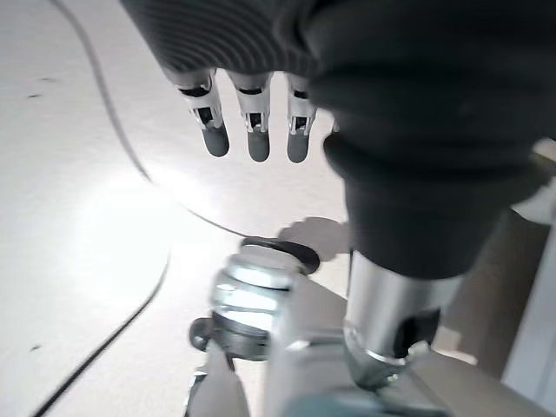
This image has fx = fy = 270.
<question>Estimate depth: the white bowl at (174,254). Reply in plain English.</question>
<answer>I can't tell, because I don't see any white bowl.</answer>
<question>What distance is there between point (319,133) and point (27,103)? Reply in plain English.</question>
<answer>Straight line: 630 mm.</answer>
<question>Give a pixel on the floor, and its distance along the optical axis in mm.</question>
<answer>(79,218), 564 mm</answer>
